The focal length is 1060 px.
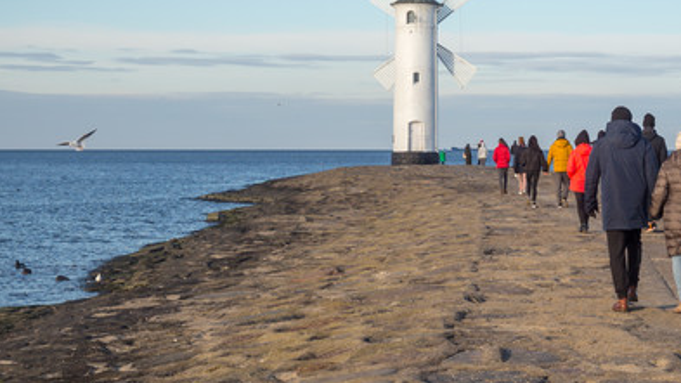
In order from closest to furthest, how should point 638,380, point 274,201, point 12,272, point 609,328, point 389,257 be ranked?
point 638,380, point 609,328, point 389,257, point 12,272, point 274,201

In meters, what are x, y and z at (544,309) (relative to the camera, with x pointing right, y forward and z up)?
(2.18, 11.19, -1.26)

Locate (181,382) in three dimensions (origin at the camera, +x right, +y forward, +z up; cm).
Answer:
(-147, 1008, -177)

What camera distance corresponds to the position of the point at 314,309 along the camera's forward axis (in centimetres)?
1323

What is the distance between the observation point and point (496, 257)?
1609 centimetres

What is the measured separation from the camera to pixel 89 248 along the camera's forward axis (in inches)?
1336

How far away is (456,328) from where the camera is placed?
1014 centimetres

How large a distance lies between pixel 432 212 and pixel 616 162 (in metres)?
17.0

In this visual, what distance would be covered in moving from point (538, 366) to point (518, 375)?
0.37 m

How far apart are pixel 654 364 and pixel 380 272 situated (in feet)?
27.2

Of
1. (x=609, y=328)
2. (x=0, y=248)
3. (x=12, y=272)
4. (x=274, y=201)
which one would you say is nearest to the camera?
(x=609, y=328)

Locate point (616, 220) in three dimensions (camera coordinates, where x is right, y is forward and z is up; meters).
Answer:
(2.97, 11.26, -0.32)

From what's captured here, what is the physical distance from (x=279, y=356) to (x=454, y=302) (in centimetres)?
238

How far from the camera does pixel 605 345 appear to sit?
914cm

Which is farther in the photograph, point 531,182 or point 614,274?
point 531,182

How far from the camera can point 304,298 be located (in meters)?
14.5

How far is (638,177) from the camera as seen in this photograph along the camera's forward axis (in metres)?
11.3

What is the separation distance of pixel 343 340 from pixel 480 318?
142cm

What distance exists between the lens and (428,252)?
18085 mm

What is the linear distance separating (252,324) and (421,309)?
2349 millimetres

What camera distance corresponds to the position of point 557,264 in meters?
15.1

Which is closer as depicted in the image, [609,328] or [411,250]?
[609,328]

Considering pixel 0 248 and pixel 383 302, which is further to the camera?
pixel 0 248
